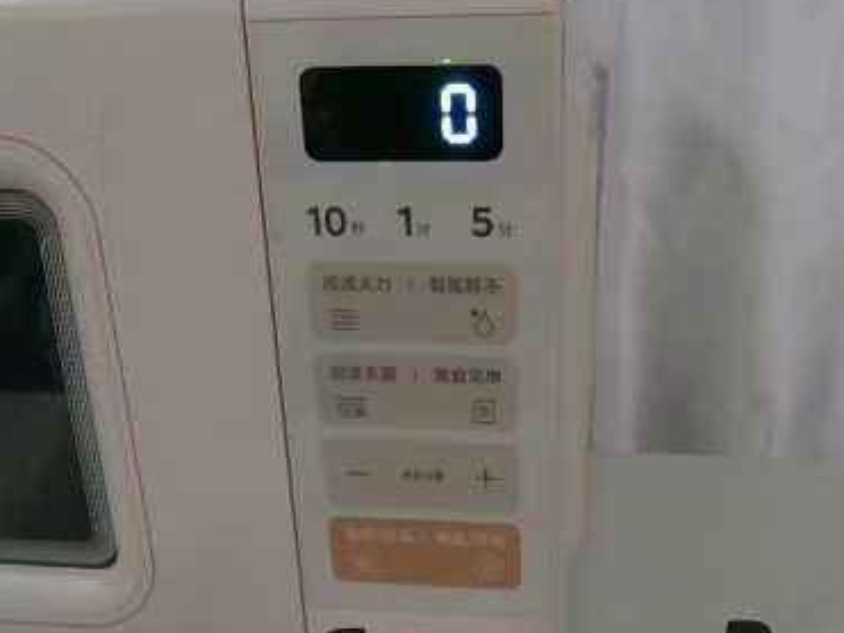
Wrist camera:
<question>The button seen at x=396, y=474 length?</question>
<answer>It measures roughly 0.057 metres.</answer>
